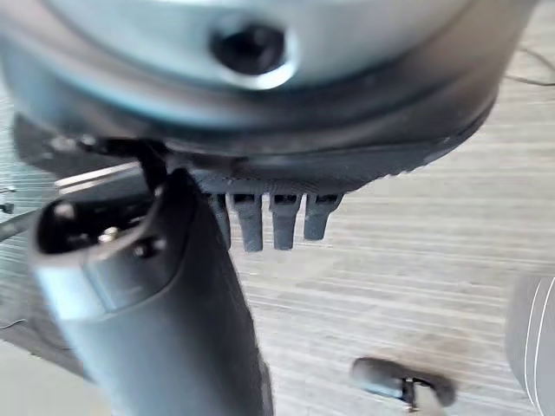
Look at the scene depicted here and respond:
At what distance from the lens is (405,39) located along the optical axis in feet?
0.16

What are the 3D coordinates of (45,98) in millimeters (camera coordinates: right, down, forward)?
(-45, -23, 51)

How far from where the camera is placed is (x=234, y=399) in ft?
0.22

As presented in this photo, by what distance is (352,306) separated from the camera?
650 mm

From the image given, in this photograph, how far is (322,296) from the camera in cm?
67.9

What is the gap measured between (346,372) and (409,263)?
1.043ft

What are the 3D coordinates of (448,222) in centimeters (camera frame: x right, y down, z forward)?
(37.4, 1.1, 57.1)

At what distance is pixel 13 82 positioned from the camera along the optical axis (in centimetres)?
5.0

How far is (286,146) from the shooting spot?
0.208 feet

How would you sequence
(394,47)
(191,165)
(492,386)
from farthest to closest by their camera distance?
(492,386) → (191,165) → (394,47)

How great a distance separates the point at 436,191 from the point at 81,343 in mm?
659

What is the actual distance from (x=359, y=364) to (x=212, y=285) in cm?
70.4

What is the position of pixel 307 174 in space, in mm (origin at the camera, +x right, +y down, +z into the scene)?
(10, -13, 81)

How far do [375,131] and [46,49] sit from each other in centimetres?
6.8

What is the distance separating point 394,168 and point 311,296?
653 mm

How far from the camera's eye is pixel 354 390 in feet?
2.15

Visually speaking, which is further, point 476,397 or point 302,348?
point 302,348

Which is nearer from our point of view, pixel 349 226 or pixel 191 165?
pixel 191 165

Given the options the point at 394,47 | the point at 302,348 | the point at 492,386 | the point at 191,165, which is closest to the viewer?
the point at 394,47

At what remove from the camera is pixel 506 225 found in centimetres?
53.5

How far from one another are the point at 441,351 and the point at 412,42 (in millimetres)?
708

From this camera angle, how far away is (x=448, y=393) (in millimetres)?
568
